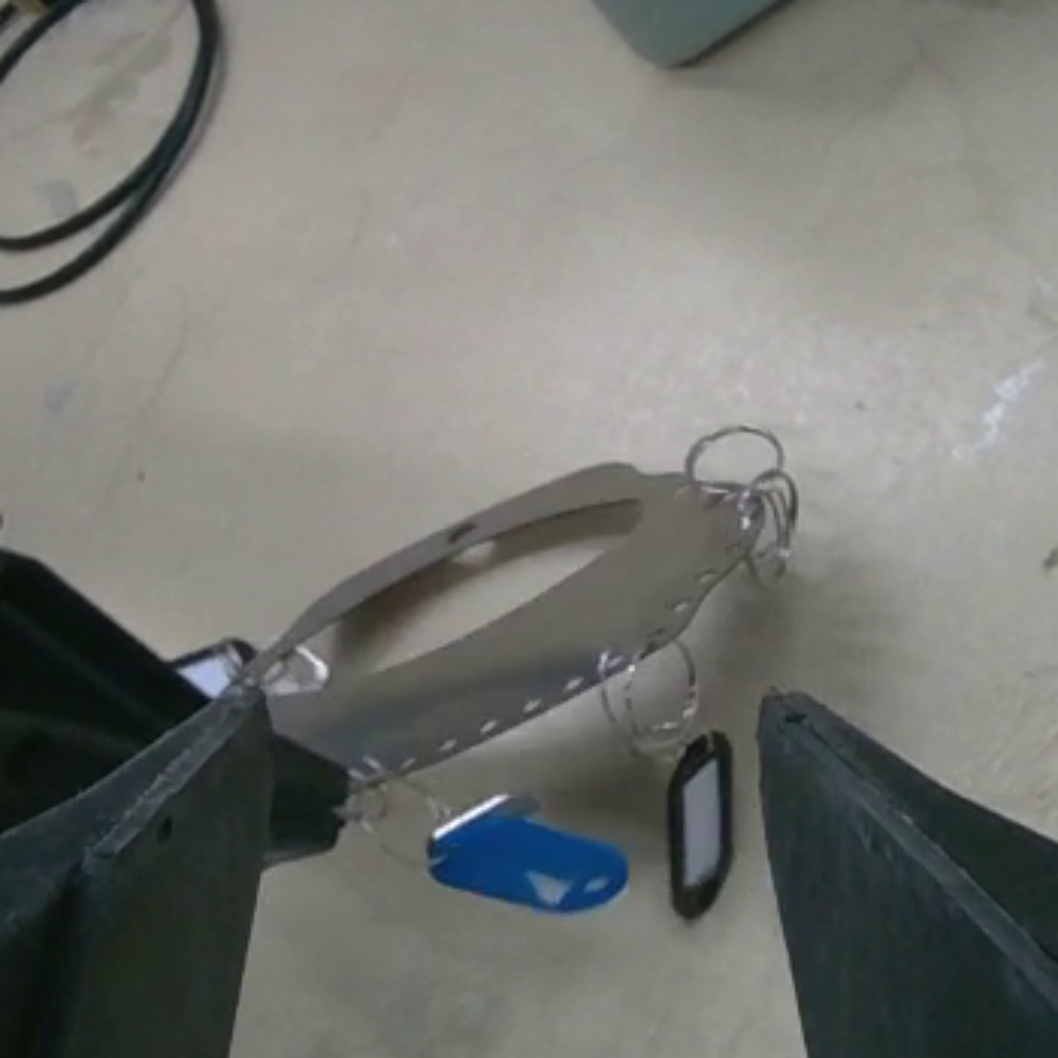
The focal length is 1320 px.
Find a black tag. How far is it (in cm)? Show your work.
Location: (699, 787)
Opposite edges: (701, 736), (701, 914)
Apparent size = 914 - 736 = 178 px
Real size: about 4.1 cm
Depth = focal length * real size / apparent size = 1320 * 4.1 / 178 = 30.4 cm
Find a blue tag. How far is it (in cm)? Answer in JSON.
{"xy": [503, 856], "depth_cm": 27.2}
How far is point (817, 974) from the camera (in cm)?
11.9
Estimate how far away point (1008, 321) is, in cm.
32.1
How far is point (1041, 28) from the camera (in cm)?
34.7
